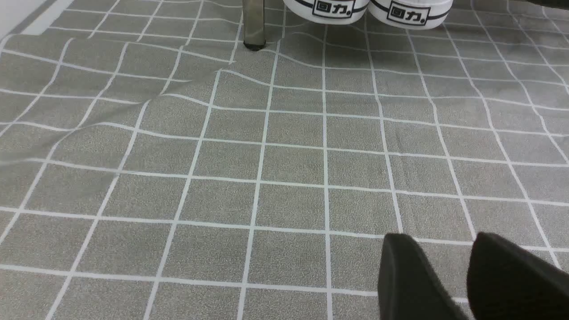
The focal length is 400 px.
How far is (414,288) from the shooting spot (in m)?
0.09

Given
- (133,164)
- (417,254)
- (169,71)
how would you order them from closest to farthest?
(417,254), (133,164), (169,71)

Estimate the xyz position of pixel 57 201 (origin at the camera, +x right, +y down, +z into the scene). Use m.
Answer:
(-0.144, 0.027, 0.259)

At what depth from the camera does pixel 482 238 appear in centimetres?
11.0

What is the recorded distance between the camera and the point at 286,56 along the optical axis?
40.0 centimetres

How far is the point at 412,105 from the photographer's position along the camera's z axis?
0.36m

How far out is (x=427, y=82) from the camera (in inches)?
15.16

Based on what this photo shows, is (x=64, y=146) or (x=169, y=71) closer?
(x=64, y=146)

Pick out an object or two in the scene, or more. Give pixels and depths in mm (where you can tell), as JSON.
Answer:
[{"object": "shoes", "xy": [338, 8]}, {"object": "grey coffee tablecloth", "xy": [267, 155], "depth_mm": 302}]

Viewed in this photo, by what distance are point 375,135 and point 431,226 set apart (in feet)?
0.30

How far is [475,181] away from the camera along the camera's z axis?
29.5 cm

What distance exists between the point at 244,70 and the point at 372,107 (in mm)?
122

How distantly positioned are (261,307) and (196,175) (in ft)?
0.35

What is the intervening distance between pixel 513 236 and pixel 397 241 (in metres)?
0.20

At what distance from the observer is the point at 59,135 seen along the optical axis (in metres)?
0.30

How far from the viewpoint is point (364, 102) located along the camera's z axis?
0.36 m

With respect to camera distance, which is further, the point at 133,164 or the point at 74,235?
the point at 133,164

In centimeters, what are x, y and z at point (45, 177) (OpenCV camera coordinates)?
(-15.9, 1.2, 27.1)
